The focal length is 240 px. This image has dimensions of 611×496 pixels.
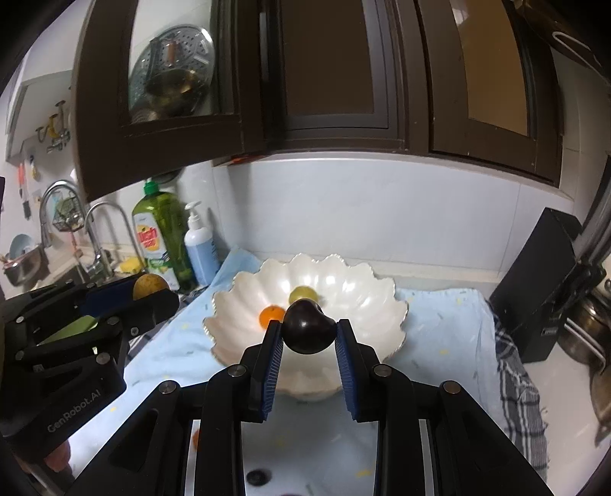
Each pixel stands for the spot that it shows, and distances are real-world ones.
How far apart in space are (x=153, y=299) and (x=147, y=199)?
380mm

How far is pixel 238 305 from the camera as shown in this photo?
1.220 feet

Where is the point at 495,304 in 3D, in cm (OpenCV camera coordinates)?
(35.6, 8.0, 34.0)

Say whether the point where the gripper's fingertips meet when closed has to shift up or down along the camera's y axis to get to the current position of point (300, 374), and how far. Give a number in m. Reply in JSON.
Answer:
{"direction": "down", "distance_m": 0.108}

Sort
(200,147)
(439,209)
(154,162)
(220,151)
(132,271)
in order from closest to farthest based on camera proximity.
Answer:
1. (154,162)
2. (200,147)
3. (220,151)
4. (439,209)
5. (132,271)

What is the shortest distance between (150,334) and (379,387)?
0.43 metres

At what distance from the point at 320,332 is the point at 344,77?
1.738 feet

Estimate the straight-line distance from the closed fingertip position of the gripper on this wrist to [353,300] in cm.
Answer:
27.1

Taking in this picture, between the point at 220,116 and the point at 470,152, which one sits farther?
the point at 470,152

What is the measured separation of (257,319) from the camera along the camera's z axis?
1.235 ft

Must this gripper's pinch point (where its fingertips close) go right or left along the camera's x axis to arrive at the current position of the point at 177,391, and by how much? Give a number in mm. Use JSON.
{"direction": "left", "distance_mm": 46}

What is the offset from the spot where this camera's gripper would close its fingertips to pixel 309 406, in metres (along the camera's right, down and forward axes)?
(-0.001, 0.138, 0.118)

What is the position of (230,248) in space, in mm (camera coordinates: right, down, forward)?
(-173, -32, 500)

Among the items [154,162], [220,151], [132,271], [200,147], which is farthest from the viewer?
[132,271]

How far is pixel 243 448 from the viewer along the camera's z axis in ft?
0.65

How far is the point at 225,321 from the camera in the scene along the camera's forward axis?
13.10 inches

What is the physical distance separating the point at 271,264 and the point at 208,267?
0.14 metres

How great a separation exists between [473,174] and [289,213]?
0.34 m

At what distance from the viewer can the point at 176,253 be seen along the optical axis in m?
0.43

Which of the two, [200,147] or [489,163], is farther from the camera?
[489,163]

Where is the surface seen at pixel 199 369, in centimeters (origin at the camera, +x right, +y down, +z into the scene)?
(-16.1, 15.6, 29.4)

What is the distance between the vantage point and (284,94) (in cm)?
44.0

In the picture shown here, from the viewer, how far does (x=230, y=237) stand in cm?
48.5

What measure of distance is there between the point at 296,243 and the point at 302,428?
0.33 metres

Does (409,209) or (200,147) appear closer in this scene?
(200,147)

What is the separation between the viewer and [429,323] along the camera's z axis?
1.116 feet

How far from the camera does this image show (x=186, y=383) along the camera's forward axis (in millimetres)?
270
